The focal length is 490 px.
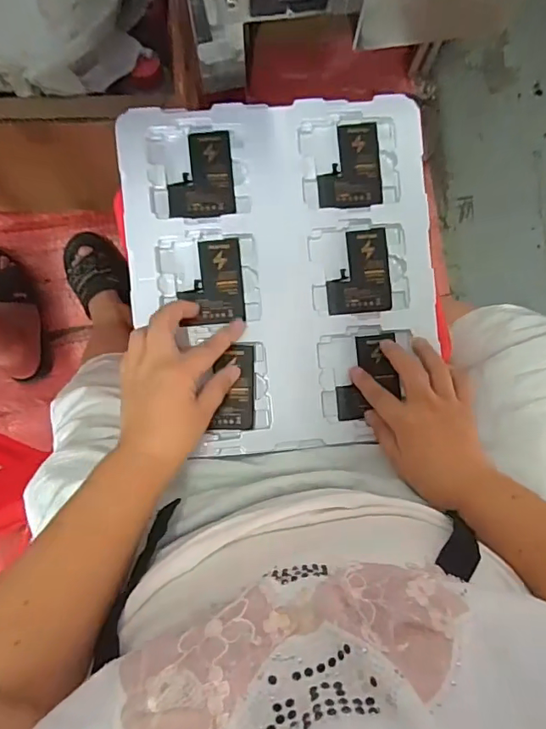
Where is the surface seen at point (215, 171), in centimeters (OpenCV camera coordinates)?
(-5.1, -17.5, 48.1)

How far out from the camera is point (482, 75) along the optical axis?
39.62 inches

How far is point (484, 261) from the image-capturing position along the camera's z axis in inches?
39.52

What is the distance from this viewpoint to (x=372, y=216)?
47.9cm

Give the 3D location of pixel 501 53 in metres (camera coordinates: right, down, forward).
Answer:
(0.454, -0.604, 1.027)

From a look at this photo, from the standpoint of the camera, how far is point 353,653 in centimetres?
17.2

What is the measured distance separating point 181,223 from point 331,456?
0.832 ft

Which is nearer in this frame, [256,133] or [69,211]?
[256,133]

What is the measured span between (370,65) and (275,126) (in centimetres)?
67.8

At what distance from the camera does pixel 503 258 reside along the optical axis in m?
1.012

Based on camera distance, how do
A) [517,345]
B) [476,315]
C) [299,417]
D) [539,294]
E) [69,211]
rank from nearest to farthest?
[299,417]
[517,345]
[476,315]
[69,211]
[539,294]

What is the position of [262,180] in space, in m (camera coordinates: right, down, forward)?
(-0.008, -0.166, 0.476)

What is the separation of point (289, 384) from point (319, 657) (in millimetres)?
293

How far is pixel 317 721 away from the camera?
15.1 centimetres

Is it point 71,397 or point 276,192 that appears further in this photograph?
point 71,397

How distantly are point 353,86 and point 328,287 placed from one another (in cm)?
75.5

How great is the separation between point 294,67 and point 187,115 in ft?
2.212

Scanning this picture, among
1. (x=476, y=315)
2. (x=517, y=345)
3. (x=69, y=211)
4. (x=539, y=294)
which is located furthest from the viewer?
(x=539, y=294)

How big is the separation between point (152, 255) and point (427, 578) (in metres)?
0.366

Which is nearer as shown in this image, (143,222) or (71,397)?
(143,222)

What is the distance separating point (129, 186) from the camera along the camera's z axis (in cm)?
47.0

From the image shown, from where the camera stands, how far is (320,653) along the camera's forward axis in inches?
7.10

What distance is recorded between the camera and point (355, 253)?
0.475 m
